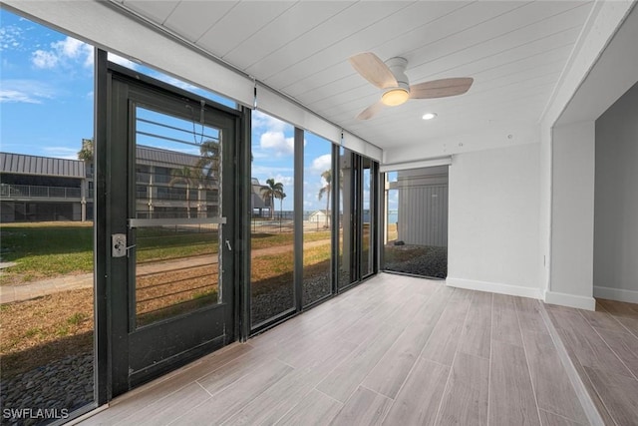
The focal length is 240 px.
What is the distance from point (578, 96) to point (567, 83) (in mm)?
153

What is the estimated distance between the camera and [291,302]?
2.85 metres

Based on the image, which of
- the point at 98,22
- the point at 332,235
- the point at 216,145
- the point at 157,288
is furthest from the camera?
the point at 332,235

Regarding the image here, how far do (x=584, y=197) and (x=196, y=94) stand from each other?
156 inches

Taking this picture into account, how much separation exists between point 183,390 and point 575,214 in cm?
401

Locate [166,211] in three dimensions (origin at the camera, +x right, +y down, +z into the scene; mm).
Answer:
(-1119, -15, 1794)

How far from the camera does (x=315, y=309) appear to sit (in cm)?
293

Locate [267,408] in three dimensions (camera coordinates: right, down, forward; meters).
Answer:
(-0.31, 1.18, 1.47)

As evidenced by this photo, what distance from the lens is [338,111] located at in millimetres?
2902

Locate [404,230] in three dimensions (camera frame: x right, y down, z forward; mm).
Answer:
(1587, 334, 4535)

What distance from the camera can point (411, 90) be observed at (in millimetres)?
1912

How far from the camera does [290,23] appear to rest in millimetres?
1560

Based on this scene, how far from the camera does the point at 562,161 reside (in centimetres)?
272

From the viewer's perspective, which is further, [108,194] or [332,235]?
[332,235]

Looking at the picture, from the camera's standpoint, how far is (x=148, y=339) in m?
1.68

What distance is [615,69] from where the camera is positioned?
1.62 meters

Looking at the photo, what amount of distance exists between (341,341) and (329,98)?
2409 millimetres

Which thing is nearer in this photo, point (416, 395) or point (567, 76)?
point (416, 395)

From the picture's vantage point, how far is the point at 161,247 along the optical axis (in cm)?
176

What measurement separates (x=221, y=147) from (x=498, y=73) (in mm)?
2452

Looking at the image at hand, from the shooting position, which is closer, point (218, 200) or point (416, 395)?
point (416, 395)

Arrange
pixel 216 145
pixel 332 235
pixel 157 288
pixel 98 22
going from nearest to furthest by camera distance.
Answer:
pixel 98 22, pixel 157 288, pixel 216 145, pixel 332 235

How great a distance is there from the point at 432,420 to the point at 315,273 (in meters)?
2.41
